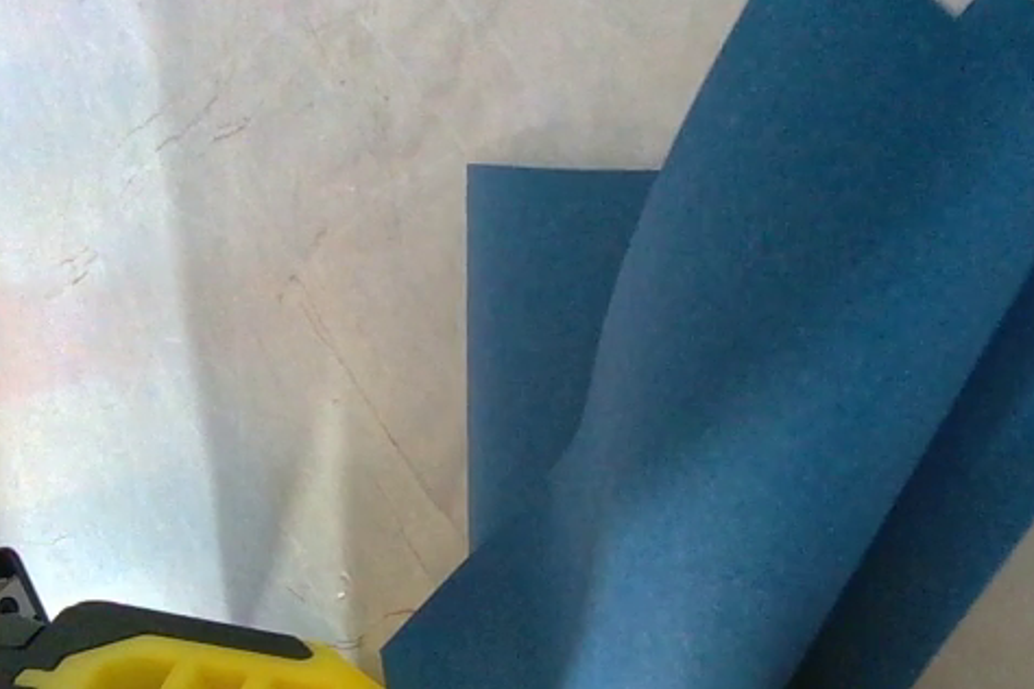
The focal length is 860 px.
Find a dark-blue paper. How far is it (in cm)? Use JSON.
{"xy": [816, 358], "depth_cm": 6.4}
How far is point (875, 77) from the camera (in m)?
0.060
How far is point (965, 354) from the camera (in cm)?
6.1
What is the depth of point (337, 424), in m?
0.129
